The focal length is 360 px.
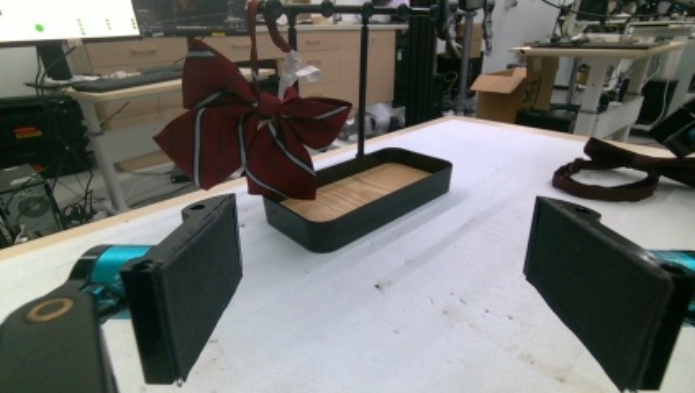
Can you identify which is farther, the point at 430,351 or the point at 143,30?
the point at 143,30

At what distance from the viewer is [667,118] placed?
40.0 centimetres

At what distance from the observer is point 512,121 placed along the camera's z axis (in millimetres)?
2216

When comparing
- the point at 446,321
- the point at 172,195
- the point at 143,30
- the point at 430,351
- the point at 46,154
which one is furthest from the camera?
the point at 46,154

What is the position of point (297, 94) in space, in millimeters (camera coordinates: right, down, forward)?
(-40, -81, 282)

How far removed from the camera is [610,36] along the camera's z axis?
6.754ft

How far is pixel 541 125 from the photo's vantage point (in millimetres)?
2086

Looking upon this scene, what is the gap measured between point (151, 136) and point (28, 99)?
980mm

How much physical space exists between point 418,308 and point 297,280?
0.091 meters

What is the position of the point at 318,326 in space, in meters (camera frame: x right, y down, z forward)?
(-0.018, 0.083, 0.226)

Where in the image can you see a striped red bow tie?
(248, 135)

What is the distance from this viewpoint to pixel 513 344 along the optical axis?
8.22 inches

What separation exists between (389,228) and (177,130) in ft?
0.652

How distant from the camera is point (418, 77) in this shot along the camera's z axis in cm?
169.4

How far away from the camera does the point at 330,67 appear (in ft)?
9.897

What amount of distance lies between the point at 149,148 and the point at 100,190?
1.953 feet

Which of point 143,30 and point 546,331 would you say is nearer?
point 546,331

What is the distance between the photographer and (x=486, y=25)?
134.41 inches
